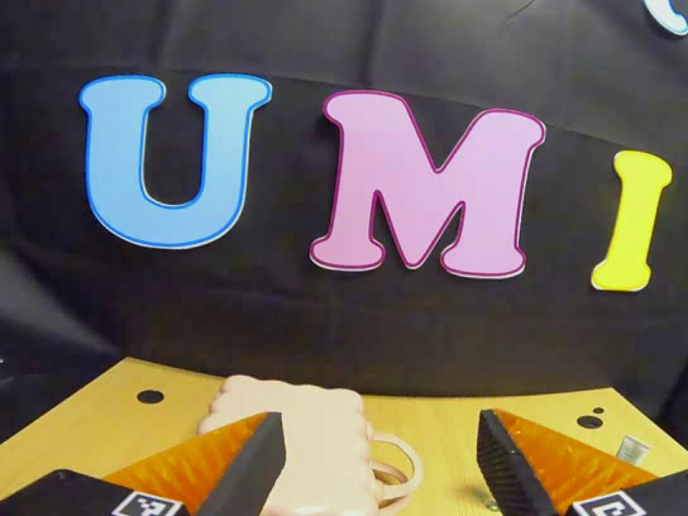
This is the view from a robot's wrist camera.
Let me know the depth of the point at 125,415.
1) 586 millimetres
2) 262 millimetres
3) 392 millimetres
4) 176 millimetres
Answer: 1) 586 millimetres
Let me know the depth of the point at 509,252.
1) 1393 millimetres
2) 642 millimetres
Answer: 2) 642 millimetres
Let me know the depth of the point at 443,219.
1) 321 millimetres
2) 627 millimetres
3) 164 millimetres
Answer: 2) 627 millimetres
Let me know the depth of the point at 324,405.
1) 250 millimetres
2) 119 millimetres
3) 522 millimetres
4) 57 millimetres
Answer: 3) 522 millimetres
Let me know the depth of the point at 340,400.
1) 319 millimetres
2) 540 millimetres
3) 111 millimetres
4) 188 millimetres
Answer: 2) 540 millimetres
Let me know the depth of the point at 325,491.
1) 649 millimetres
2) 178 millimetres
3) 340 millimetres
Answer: 3) 340 millimetres
